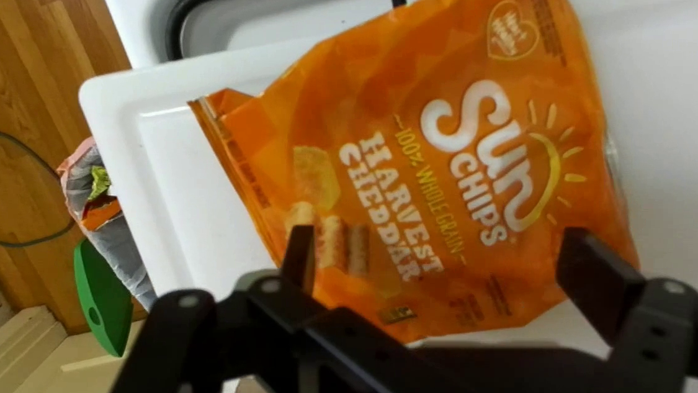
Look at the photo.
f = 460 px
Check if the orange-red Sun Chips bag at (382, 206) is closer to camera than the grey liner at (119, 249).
Yes
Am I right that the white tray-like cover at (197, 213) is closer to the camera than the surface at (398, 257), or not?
No
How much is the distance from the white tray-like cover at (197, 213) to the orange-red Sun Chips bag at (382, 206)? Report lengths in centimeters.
Approx. 9.3 centimeters
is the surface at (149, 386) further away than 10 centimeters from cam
No
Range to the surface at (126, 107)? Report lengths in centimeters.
Approx. 19.8 centimeters
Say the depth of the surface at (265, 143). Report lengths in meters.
Approx. 0.173 meters
